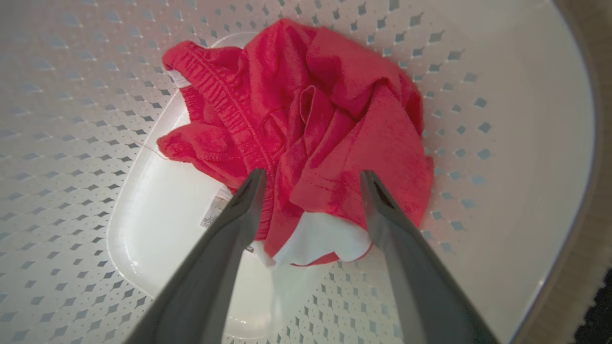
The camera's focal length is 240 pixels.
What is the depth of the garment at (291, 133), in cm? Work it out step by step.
True span ≈ 15.9 cm
Edges: (272, 24), (315, 265)
Span in pixels = √((315 − 272)² + (265 − 24)²) = 245 px
Depth = focal length × true span ÷ span in pixels = 240 × 15.9 ÷ 245 = 15.6 cm
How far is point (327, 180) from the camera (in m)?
0.13
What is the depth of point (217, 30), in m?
0.17
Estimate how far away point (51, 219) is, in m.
0.14
